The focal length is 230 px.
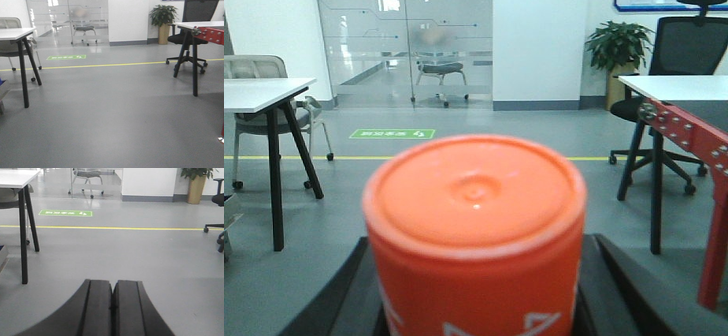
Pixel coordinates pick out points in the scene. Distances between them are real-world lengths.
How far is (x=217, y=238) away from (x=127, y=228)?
1.093m

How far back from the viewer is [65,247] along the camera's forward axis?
2383mm

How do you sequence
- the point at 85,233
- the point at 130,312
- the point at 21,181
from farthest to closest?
the point at 85,233 → the point at 21,181 → the point at 130,312

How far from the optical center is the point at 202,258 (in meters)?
2.302

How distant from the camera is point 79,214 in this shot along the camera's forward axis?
3430 millimetres

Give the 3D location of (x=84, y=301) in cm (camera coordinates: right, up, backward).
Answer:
(-1.2, -2.1, -9.9)

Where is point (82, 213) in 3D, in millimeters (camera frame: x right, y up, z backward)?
(-448, 577, -3490)

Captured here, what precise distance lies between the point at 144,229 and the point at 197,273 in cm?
113.3

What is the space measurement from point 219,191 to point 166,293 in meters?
1.757

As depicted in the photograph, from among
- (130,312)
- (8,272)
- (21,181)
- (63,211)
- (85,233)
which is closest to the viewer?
(130,312)

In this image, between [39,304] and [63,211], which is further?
[63,211]

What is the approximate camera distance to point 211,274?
2.023m

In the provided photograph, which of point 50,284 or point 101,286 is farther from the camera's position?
point 50,284

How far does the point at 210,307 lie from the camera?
160.7 centimetres

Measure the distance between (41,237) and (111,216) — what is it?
4.076 feet

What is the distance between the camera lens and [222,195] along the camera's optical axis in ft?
8.737

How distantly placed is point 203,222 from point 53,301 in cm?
260.4

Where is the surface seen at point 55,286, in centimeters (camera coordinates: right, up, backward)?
(-42.0, -25.6, -173.9)

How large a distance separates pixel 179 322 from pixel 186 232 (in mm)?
1756

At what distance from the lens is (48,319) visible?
0.085 m

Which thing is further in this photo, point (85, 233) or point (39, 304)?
point (85, 233)

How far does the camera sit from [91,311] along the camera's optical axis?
93 mm

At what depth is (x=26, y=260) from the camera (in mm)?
1751
